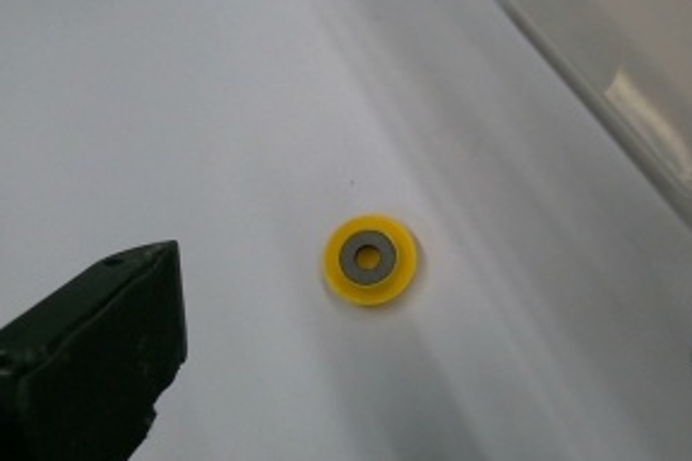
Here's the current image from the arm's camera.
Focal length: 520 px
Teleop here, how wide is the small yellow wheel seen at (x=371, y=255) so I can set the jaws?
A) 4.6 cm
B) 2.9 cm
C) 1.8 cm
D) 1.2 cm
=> B
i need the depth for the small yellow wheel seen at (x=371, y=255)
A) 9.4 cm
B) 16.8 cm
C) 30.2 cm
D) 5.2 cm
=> B
